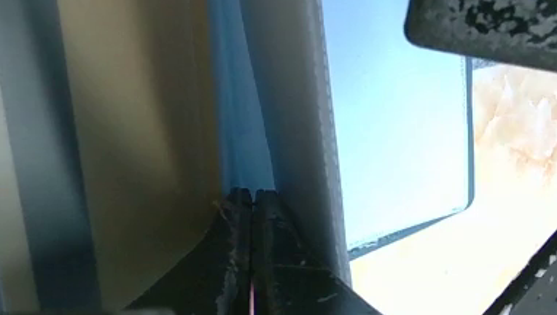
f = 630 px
- Please tell me the depth of point (525, 188) as seen from the camera. No need to be exact.
- 0.24 meters
- Seen from the camera, which is farther off, point (513, 197) or point (13, 183)?
- Point (513, 197)
- Tell me if point (515, 73) is beyond 0.52 meters from the camera.
- No
- How far into the scene is point (180, 15), counting from the camera? No need to be exact.
- 0.13 meters
